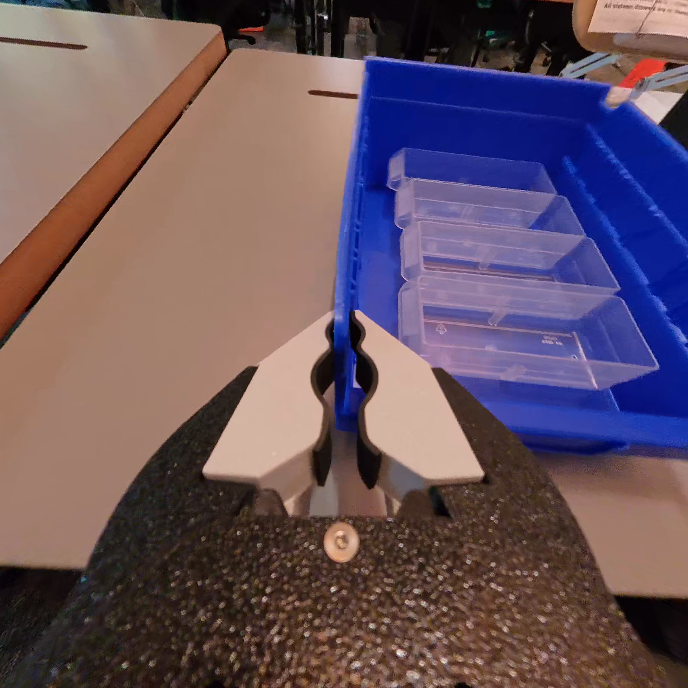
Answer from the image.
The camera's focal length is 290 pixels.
Q1. need distance the spot at pixel (420, 143) to the grey bench @ (193, 260)
A1. About 9.8 inches.

Q2. Which is the closer of the two, the blue bin @ (484, 123) or the spot at pixel (200, 291)?
A2. The spot at pixel (200, 291).

Q3. Check which of the spot at pixel (46, 145) and the spot at pixel (647, 128) is farther from the camera.
A3. The spot at pixel (46, 145).

Q4. Which is closer to where the photo was taken from, the grey bench @ (193, 260) or the spot at pixel (478, 40)?
A4. The grey bench @ (193, 260).

